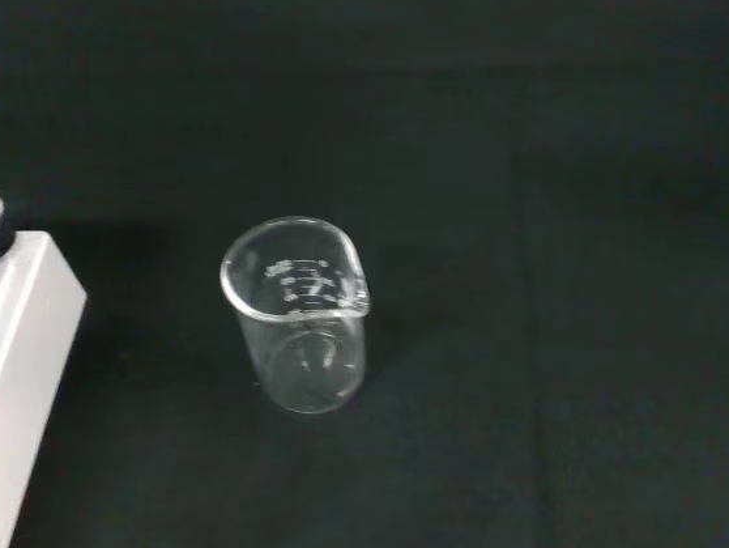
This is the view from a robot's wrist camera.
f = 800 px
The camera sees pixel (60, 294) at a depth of 365 mm.
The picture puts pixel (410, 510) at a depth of 325 mm.
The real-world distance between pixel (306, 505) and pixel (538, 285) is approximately 155 mm.
